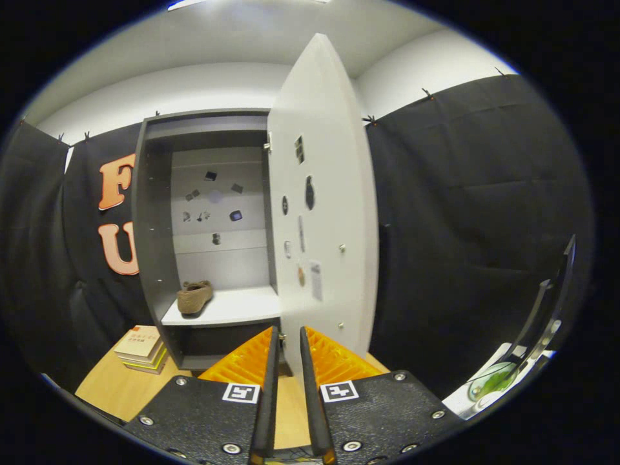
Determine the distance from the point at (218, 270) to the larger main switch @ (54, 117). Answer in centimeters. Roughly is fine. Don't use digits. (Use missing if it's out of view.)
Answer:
missing
Okay, the point at (223, 265) versus the point at (230, 296): which one's closer to the camera?
Answer:
the point at (230, 296)
Distance of the grey shoe cabinet @ (155, 245) from the lens, in centimeters? Roughly is fine. Don't use digits. (Use missing if it's out of view.)
Answer:
forty-six centimetres
